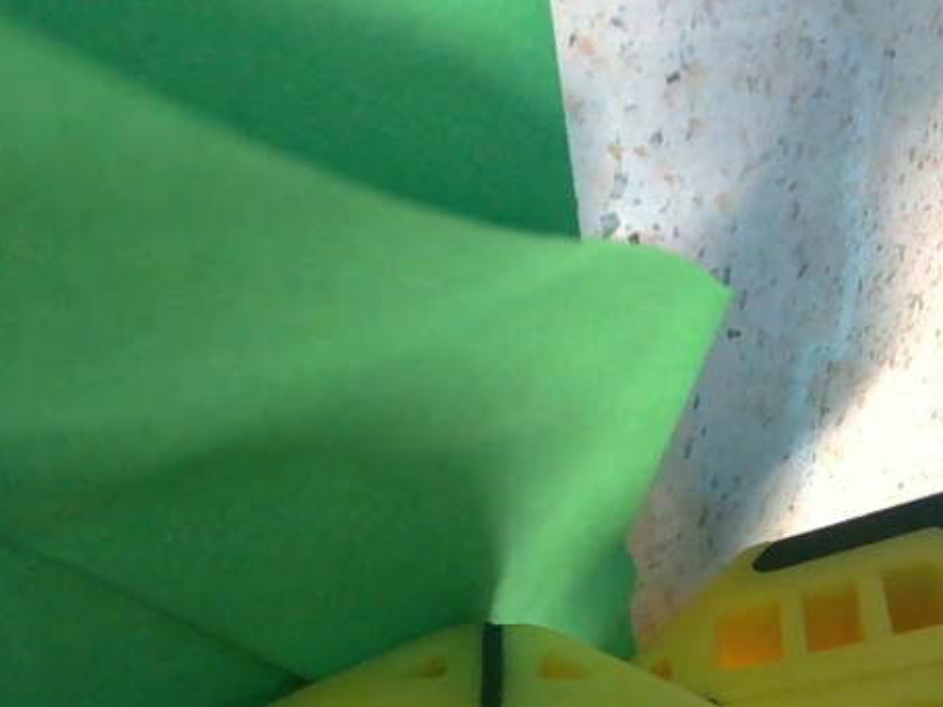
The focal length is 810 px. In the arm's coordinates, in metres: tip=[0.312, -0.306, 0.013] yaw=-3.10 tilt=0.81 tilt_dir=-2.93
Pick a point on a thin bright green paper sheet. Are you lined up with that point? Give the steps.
Thin bright green paper sheet: at (199, 418)
Where the gripper would land if lowered vertically: (474, 658)
Error right in the picture ≈ -0.030 m
Error up in the picture ≈ 0.040 m
Picture right, in the arm's axes = (cos(yaw), sin(yaw)) = (cos(-3.10), sin(-3.10)) = (-0.999, -0.042)
Picture up, in the arm's axes = (-sin(yaw), cos(yaw)) = (0.042, -0.999)
Move = error right × picture right + error up × picture up = -0.030 × (-0.999, -0.042) + 0.040 × (0.042, -0.999) = (0.032, -0.039) m
Goal = tip + move = (0.312, -0.306) + (0.032, -0.039) = (0.344, -0.345) m
Length of the move = √(0.032² + (-0.039)²) = 0.050 m
Lined up (within 0.02 m)? 0.050 ≥ 0.02, so no
